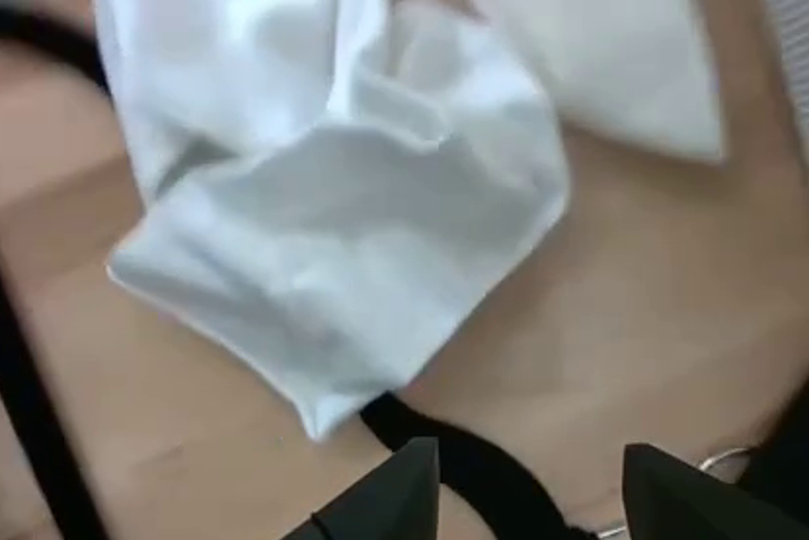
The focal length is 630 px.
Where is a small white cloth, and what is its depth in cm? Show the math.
Position in the image: (334, 195)
Endpoints: (143, 220), (556, 220)
Size in pixels = 556 − 143 = 413 px
True size ≈ 11.7 cm
Distance from the camera = focal length × true size / size in pixels = 630 × 11.7 / 413 = 17.8 cm
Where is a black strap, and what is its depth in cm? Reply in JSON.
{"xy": [509, 507], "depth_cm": 22.4}
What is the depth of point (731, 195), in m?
0.216
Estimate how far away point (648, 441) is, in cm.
22.8
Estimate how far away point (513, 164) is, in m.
0.182
